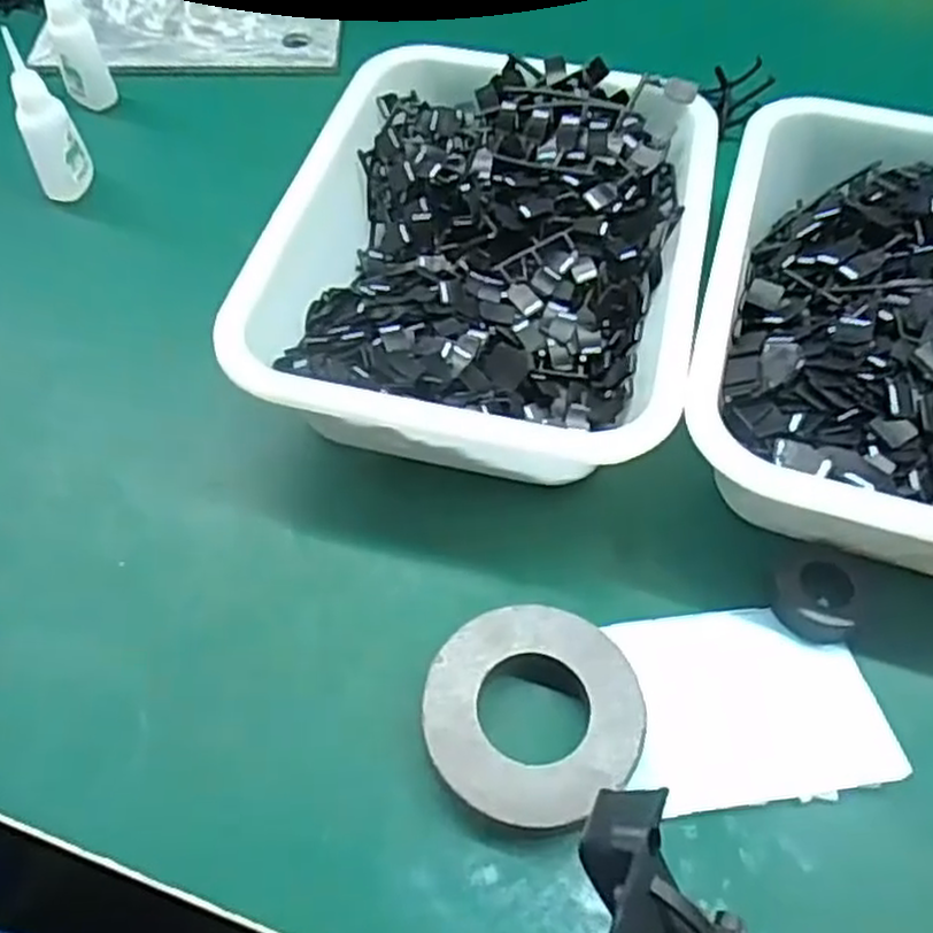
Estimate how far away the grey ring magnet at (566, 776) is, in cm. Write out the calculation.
Opposite edges: (420, 716), (646, 716)
Real size ≈ 8.0 cm
Size in pixels = 646 - 420 = 226 px
Focal length ≈ 840 px
Distance from the camera = focal length * real size / size in pixels = 840 * 8.0 / 226 = 29.7 cm
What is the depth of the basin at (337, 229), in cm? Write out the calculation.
Opposite edges: (216, 314), (684, 409)
Real size ≈ 22.6 cm
Size in pixels = sqrt((684 - 216)^2 + (409 - 314)^2) = 478 px
Distance from the camera = focal length * real size / size in pixels = 840 * 22.6 / 478 = 39.7 cm
